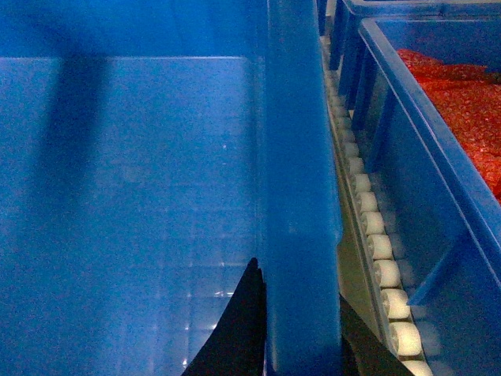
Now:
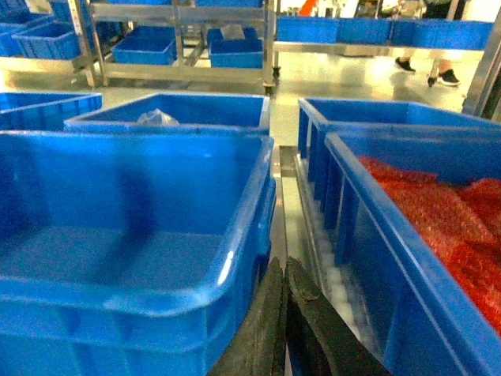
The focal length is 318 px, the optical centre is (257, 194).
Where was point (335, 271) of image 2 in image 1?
[364, 176]
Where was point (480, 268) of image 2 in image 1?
out of view
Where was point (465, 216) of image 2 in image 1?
out of view
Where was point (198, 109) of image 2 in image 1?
out of view
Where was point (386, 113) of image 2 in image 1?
out of view
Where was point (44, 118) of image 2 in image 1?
out of view
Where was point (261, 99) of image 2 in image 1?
out of view
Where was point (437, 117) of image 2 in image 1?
out of view
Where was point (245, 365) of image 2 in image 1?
on the gripper
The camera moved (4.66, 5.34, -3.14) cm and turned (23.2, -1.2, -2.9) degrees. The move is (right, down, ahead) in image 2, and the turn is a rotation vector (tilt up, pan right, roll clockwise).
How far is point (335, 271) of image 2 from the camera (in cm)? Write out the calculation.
Match in image 1: (364, 176)
Lens distortion: small
With the camera's turn undone = (364, 176) rotated by (-23.2, 1.2, 2.9) degrees = (376, 316)
Disparity in y = 316 - 271 = 45 px
Pixels from centre = 316 - 194 = 122 px
Depth = (focal length * move down - pixels from centre * move ahead) / disparity = (318 * 5.34 - 122 * (-3.14)) / 45 = (1698.12 - (-383.08)) / 45 = 2081.2 / 45 = 46.2 cm
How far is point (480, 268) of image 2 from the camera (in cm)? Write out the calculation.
Match in image 1: out of view, so can't triangulate
Estimated depth ≈ 31.2 cm
